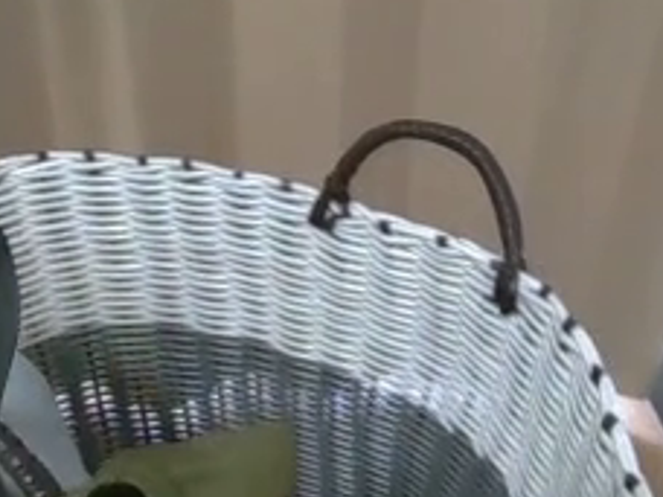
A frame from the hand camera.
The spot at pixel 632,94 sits 97.0 centimetres from the camera.
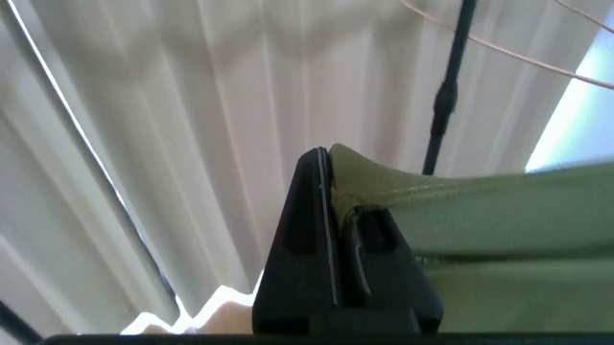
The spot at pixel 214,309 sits 104.6 centimetres from the camera.
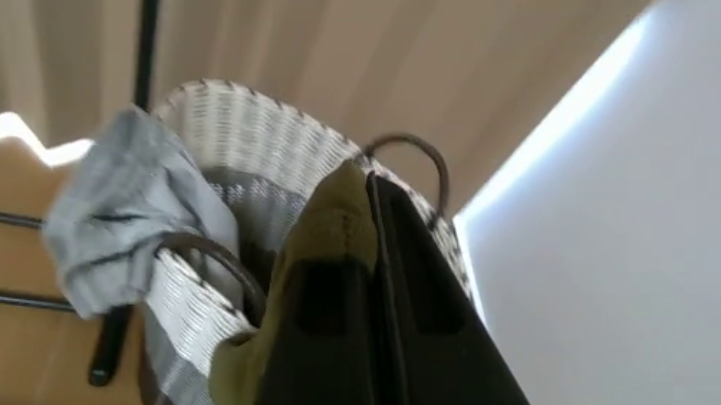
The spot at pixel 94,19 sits 74.6 centimetres from the camera.
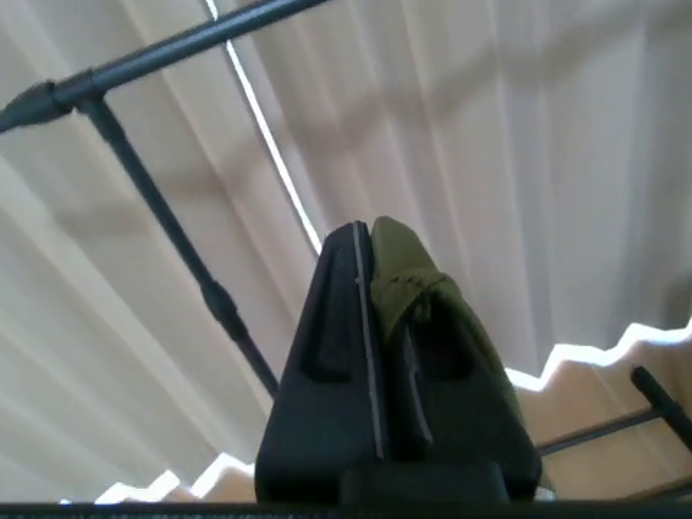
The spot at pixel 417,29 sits 70.6 centimetres from the camera.
